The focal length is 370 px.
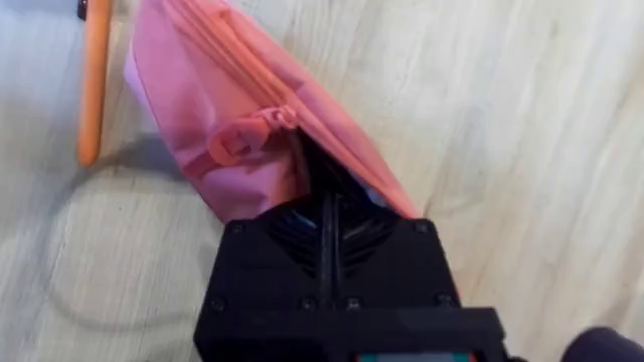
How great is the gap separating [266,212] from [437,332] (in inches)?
3.53

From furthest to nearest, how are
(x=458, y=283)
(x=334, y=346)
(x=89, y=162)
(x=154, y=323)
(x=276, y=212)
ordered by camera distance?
(x=458, y=283) > (x=154, y=323) > (x=89, y=162) > (x=276, y=212) > (x=334, y=346)

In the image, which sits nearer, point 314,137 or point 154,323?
point 314,137

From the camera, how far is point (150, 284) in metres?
0.240

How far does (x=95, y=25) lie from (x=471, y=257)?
0.300m

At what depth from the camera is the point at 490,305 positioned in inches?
11.88

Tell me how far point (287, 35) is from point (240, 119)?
0.095 metres

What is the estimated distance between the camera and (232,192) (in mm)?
183

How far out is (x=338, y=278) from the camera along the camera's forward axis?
5.30 inches

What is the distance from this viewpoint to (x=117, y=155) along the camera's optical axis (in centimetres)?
22.5

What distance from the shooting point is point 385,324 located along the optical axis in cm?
11.2

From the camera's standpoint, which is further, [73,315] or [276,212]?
[73,315]

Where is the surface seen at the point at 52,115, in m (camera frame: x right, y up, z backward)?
(-0.160, 0.035, -0.214)

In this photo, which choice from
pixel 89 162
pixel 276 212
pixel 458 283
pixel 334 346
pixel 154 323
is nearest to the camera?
pixel 334 346

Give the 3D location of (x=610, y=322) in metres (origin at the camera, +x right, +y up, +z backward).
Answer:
(0.258, -0.134, -0.334)

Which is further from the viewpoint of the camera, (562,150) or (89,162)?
(562,150)

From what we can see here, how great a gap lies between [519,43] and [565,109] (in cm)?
6.6

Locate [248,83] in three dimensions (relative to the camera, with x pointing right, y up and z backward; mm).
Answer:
(-36, 42, -167)

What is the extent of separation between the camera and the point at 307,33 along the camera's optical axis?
0.240 metres

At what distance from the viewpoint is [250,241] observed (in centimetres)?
15.4

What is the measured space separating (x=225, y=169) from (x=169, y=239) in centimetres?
9.0

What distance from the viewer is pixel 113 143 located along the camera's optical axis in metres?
0.223

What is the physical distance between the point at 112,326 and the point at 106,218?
0.236 ft
